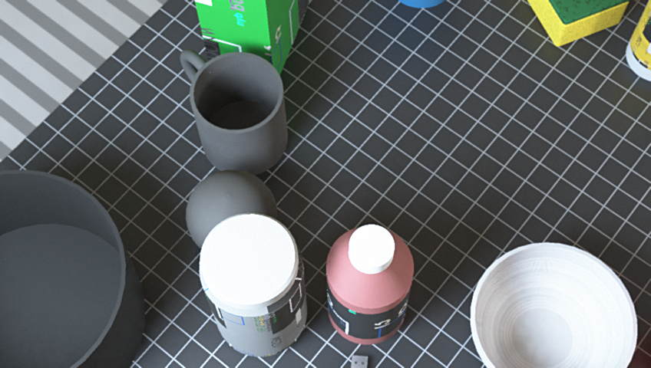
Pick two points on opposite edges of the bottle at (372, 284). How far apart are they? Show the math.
True span ≈ 5.8 cm
Edges: (327, 284), (411, 284)
Apparent span = 411 − 327 = 84 px
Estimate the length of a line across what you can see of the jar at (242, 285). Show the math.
True span ≈ 6.8 cm
Edges: (203, 289), (304, 280)
Apparent span = √((304 − 203)² + (289 − 280)²) = 101 px
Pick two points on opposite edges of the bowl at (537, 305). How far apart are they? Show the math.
True span ≈ 11.8 cm
Edges: (471, 305), (632, 305)
Apparent span = 632 − 471 = 161 px
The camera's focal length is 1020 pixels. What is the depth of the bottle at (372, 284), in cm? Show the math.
Depth = focal length × true span ÷ apparent span = 1020 × 5.8 ÷ 84 = 70.4 cm
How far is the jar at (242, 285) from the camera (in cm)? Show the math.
Depth = focal length × true span ÷ apparent span = 1020 × 6.8 ÷ 101 = 68.7 cm
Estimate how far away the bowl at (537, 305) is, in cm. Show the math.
Depth = focal length × true span ÷ apparent span = 1020 × 11.8 ÷ 161 = 74.8 cm
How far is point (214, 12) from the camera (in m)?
0.80
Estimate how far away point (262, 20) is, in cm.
78.9
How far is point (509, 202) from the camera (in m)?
0.83
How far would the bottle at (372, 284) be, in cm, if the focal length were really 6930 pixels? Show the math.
Depth = focal length × true span ÷ apparent span = 6930 × 5.8 ÷ 84 = 478.5 cm
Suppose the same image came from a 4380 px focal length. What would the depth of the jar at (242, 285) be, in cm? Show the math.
Depth = focal length × true span ÷ apparent span = 4380 × 6.8 ÷ 101 = 294.9 cm
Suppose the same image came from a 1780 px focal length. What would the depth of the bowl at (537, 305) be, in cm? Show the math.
Depth = focal length × true span ÷ apparent span = 1780 × 11.8 ÷ 161 = 130.5 cm
